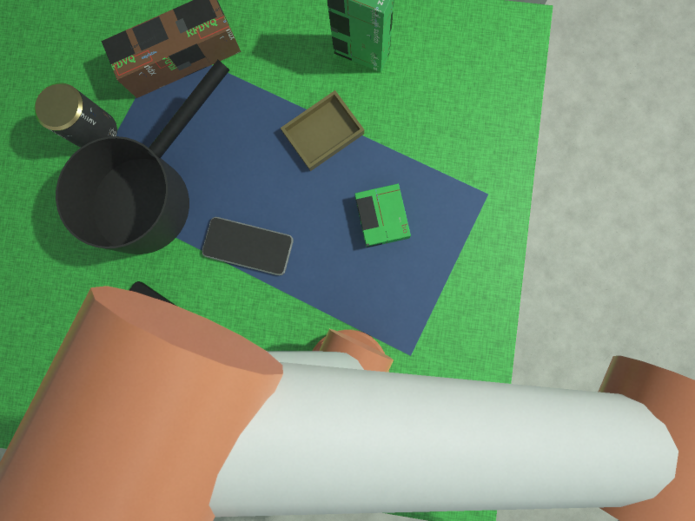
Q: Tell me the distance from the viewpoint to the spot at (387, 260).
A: Approximately 79.4 cm
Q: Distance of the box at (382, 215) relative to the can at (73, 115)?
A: Approximately 48.6 cm
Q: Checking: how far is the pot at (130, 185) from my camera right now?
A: Approximately 82.2 cm
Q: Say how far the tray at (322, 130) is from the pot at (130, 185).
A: Approximately 33.4 cm
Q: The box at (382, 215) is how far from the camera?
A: Approximately 77.4 cm
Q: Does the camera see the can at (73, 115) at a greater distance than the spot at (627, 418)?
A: Yes
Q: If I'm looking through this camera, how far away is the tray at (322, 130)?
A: Approximately 81.9 cm
